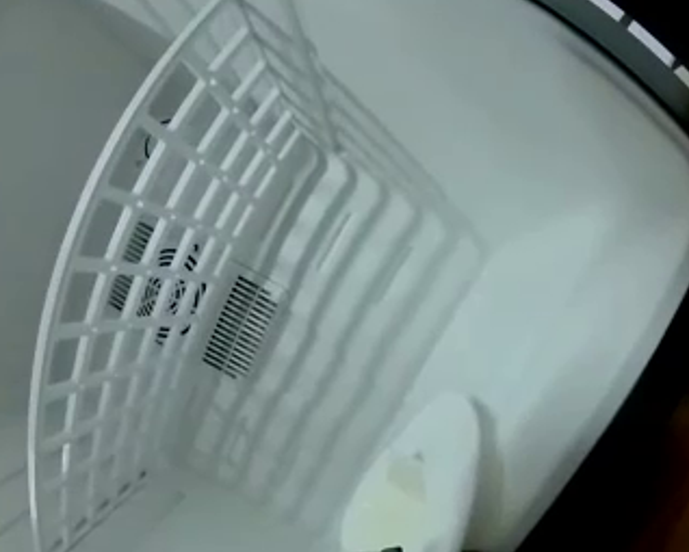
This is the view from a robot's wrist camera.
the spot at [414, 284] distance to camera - 0.28 m
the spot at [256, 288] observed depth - 0.31 m
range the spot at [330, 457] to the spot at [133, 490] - 0.21 m
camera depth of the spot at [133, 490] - 0.27 m
